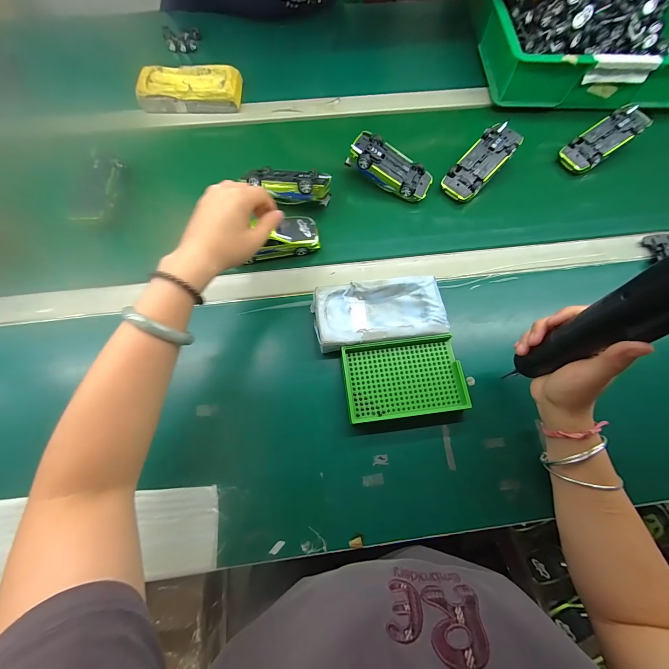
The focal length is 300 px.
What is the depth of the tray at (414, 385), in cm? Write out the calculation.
Opposite edges: (345, 387), (463, 371)
True size ≈ 14.3 cm
Size in the image = √((463 − 345)² + (387 − 371)²) = 119 px
Depth = focal length × true size ÷ size in the image = 300 × 14.3 ÷ 119 = 36.1 cm
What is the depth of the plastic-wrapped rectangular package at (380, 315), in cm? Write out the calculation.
Opposite edges: (314, 322), (442, 301)
True size ≈ 16.5 cm
Size in the image = √((442 − 314)² + (322 − 301)²) = 130 px
Depth = focal length × true size ÷ size in the image = 300 × 16.5 ÷ 130 = 38.1 cm
